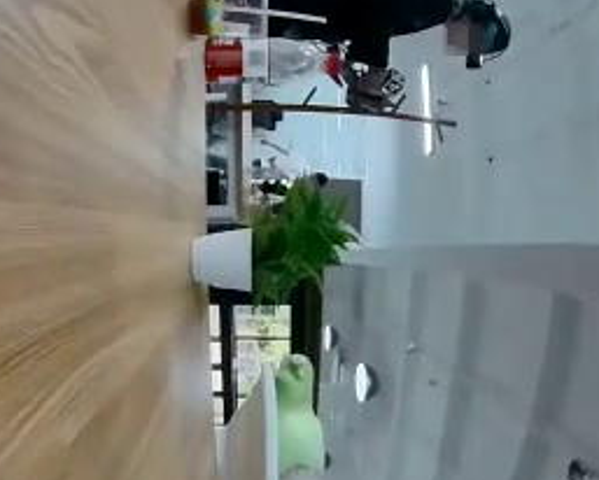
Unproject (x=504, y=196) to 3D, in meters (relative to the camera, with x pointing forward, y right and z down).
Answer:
(3.908, 2.296, -0.584)

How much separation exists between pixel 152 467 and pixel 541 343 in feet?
12.149

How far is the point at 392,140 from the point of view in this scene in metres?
5.410

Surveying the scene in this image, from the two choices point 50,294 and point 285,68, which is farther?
point 285,68

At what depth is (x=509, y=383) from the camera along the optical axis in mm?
3217

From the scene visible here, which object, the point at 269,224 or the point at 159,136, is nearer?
the point at 159,136

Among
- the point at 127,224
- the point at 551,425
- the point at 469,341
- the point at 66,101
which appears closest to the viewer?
the point at 66,101

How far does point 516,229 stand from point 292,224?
392.8cm

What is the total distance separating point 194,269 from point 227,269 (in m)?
0.055

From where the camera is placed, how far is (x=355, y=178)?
17.636 feet

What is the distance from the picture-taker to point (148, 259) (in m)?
0.338

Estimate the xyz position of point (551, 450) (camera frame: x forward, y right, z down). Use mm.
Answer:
(2456, 2348, 1690)

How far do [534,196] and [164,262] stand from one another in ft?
13.204

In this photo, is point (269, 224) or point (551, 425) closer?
point (269, 224)

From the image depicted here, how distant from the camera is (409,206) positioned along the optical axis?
215.00 inches

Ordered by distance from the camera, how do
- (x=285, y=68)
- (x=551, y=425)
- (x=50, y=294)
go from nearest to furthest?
(x=50, y=294) → (x=285, y=68) → (x=551, y=425)

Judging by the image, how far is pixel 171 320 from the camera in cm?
41.1

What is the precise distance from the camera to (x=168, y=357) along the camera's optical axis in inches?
15.38

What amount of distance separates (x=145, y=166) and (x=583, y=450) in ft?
11.581

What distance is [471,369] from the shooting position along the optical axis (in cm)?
379.7

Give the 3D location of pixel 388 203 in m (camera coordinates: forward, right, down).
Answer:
(5.438, 1.314, -0.563)

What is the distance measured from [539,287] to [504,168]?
1.465 m

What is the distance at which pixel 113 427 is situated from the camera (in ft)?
0.697
